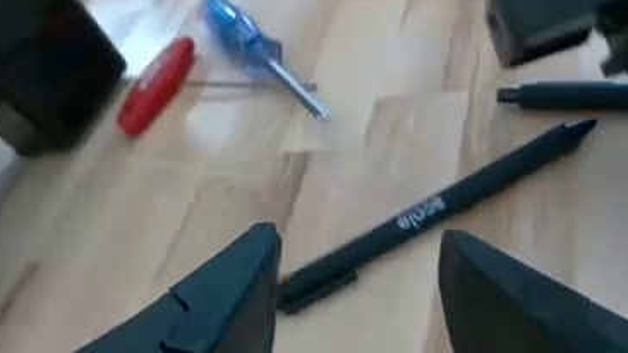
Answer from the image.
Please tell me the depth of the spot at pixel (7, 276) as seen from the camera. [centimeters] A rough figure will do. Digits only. 29
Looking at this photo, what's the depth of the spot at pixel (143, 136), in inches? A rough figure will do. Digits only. 13
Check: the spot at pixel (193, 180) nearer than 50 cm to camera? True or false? True.
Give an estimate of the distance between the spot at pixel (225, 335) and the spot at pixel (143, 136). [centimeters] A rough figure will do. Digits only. 28
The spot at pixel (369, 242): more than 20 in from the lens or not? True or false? False.
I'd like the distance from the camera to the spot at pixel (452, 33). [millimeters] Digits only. 275
